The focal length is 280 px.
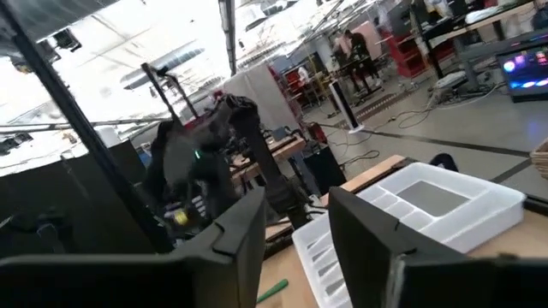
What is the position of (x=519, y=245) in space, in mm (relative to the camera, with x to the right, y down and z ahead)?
(378, 144, 427)

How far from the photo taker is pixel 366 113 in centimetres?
508.6

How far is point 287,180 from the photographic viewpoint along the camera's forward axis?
0.773 meters

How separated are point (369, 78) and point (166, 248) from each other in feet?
17.232

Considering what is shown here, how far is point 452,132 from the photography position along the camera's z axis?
9.594 feet

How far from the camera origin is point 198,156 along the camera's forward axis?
18.37 inches

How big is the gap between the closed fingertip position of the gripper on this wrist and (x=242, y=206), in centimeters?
3.0

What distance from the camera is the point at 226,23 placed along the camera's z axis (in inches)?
154.83

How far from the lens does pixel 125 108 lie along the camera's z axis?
4.753 m

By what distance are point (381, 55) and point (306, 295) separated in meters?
5.228

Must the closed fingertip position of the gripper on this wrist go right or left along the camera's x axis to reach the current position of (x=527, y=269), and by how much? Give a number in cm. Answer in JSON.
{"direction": "right", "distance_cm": 2.1}

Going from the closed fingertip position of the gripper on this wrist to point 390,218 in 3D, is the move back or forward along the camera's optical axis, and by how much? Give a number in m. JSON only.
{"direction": "back", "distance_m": 0.033}

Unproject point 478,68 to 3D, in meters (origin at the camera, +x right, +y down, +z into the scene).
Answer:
(2.661, -1.098, 3.602)

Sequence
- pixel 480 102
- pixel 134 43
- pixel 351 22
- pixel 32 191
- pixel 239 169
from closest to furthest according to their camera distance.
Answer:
pixel 239 169 < pixel 32 191 < pixel 480 102 < pixel 134 43 < pixel 351 22

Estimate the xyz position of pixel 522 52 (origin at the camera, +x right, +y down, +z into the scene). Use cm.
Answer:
(226.3, -90.7, 252.3)

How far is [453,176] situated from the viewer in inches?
23.51

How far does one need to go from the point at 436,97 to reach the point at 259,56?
3045 mm

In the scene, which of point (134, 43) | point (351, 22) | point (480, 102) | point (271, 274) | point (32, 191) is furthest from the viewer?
point (351, 22)

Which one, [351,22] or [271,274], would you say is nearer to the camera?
[271,274]

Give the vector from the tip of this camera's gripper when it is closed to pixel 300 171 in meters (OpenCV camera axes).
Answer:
(0.212, 0.138, 2.207)

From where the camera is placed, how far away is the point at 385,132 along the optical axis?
3.976 metres

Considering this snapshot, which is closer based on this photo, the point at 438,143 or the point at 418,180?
the point at 418,180

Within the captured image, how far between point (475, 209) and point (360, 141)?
377.9cm

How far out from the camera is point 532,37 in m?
2.428

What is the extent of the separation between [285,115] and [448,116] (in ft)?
7.149

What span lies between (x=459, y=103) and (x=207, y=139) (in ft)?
13.062

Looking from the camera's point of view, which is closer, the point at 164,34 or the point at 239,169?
the point at 239,169
